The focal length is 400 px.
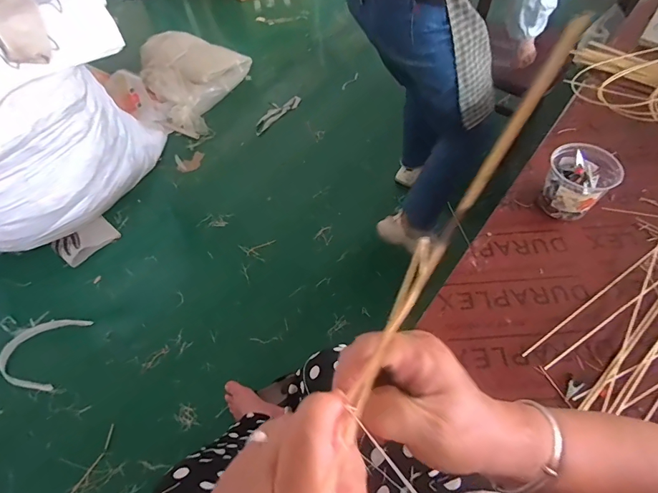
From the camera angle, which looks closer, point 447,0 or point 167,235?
point 447,0

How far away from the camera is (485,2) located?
5.299 ft

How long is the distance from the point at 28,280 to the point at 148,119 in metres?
0.892

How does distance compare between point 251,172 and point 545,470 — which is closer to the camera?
point 545,470

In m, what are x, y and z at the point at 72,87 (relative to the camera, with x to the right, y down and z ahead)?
(-0.820, -0.508, 1.297)

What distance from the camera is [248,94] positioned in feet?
6.890

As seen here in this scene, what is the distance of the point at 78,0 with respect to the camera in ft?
4.355

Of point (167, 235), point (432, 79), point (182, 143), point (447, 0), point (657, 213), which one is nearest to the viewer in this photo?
point (657, 213)

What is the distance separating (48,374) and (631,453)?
1589mm

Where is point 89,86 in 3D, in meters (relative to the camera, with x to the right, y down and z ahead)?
(-0.823, -0.552, 1.396)

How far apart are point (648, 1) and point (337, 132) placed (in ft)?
3.878

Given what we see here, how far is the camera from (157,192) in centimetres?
180.2

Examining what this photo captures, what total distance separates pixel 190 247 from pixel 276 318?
1.948 ft

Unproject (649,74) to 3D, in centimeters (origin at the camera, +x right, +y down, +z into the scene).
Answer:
(79.4, -42.7, 100.6)

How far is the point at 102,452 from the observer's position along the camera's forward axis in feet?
3.988

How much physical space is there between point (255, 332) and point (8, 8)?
4.138ft

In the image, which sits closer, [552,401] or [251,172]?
[552,401]

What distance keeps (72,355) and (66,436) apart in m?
0.272

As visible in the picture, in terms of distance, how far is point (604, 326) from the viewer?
65.6cm

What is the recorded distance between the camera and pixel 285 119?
2005 millimetres

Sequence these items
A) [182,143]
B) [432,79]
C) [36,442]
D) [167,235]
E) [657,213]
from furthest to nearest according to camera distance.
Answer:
[182,143], [167,235], [36,442], [432,79], [657,213]

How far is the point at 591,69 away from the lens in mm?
1010

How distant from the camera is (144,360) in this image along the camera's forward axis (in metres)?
1.332
